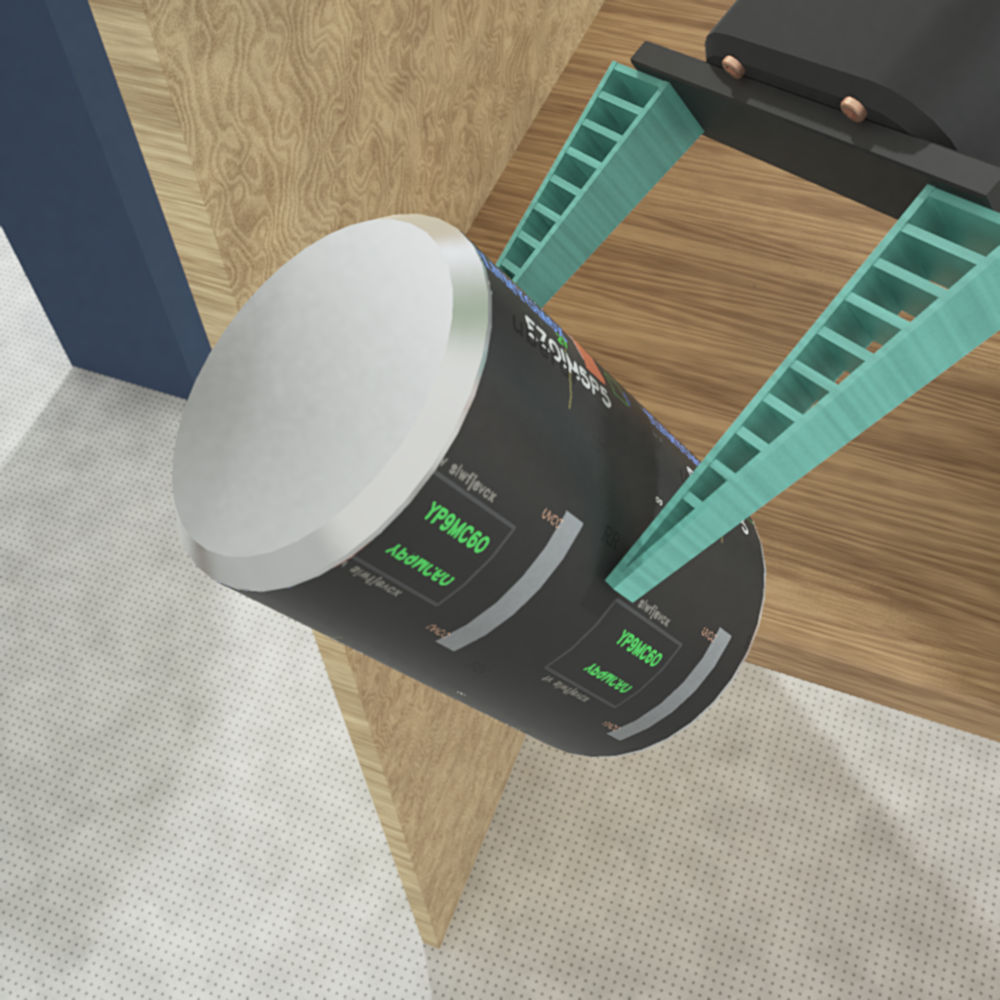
gripper opening for the can seen at (x=456, y=493) (millimetres): 70
length estimate for the can seen at (x=456, y=493) (millimetres): 125
distance from camera to the can seen at (x=456, y=493) (millimetres): 175
